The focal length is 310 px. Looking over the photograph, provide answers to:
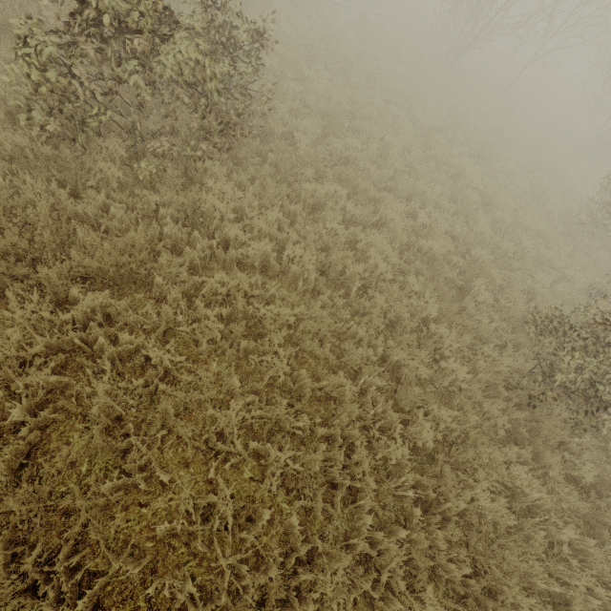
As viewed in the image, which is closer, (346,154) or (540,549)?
(540,549)

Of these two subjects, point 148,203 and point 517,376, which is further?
point 517,376

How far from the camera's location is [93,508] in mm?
2789

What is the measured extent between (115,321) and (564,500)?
677 centimetres

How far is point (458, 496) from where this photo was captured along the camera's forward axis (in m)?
3.82

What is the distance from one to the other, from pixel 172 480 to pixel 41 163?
4.53m

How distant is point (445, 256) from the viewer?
7.23 meters

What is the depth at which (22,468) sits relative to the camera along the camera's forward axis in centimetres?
289

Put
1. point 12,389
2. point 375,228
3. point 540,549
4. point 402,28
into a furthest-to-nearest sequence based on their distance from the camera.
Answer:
1. point 402,28
2. point 375,228
3. point 540,549
4. point 12,389

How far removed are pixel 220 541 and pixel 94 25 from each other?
645 cm

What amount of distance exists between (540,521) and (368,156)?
8212 mm

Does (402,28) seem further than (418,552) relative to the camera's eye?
Yes

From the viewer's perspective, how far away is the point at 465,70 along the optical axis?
17.9m

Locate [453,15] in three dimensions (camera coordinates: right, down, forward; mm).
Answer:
(7528, -14693, 15492)

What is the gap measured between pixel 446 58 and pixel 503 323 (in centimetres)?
2050

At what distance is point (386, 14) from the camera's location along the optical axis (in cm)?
1906

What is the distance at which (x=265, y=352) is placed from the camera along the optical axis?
164 inches

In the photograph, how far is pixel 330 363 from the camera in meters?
4.71

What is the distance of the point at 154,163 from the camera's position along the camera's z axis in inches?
197

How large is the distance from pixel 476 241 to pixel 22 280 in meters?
8.56

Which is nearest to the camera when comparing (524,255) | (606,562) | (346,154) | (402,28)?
(606,562)

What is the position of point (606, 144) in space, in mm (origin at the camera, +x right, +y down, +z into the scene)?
(17346, -9264, 17594)
